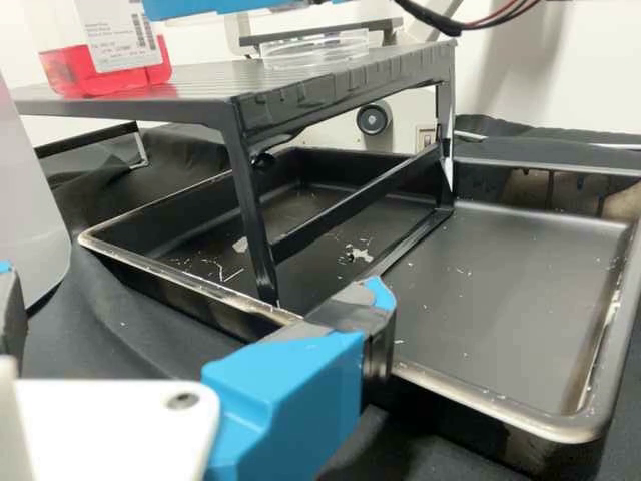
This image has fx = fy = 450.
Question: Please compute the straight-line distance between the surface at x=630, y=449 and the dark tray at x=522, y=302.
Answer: 109 mm.

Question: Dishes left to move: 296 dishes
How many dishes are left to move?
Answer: 296 dishes

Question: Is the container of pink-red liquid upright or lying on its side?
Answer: Upright

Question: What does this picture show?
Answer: A black rack stands in a dark tray scattered with small white scraps, with a clear container of pink-red liquid and a clear round dish on top of the rack and blue-tipped gripper parts in front.

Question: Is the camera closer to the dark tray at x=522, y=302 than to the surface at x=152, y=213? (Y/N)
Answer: Y.

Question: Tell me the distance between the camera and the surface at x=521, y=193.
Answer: 394 mm.

